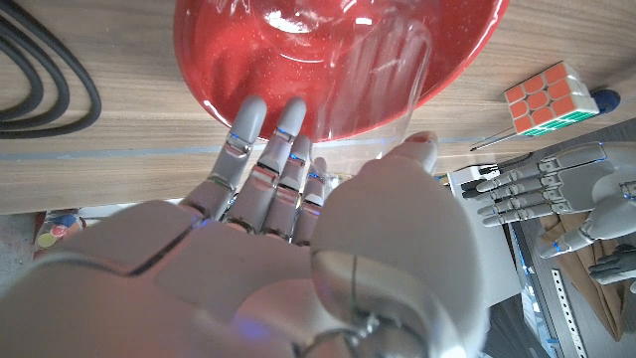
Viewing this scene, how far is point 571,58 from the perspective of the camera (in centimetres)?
24.3

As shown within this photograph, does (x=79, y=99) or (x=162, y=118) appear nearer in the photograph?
(x=79, y=99)

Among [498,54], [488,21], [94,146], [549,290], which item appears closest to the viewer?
[488,21]

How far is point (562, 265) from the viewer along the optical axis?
1410 millimetres

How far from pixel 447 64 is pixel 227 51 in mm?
137

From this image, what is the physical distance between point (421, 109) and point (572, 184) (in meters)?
0.26

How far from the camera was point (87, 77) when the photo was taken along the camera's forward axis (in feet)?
0.52

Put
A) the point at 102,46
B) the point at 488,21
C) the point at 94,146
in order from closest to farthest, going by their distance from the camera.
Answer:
the point at 488,21 → the point at 102,46 → the point at 94,146

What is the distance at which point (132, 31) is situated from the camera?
13.6cm

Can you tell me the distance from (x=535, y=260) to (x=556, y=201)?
1.85 m

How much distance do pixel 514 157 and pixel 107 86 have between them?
98.4 centimetres

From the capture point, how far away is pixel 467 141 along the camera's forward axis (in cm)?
47.6

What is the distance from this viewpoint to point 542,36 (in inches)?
7.98

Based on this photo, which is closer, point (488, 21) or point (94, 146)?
point (488, 21)

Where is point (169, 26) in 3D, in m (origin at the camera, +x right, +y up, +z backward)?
(-0.090, 0.091, -0.137)

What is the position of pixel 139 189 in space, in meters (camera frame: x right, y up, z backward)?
(-0.320, -0.009, -0.405)

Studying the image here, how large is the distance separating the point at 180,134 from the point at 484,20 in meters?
0.28

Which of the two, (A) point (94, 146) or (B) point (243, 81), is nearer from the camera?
(B) point (243, 81)

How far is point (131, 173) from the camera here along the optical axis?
332 mm

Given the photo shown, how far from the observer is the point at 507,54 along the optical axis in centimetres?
21.8

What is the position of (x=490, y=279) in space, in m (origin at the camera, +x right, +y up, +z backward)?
(1.300, -0.650, -1.620)

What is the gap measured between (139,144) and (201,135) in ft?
0.23

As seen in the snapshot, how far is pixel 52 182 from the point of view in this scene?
0.31 m
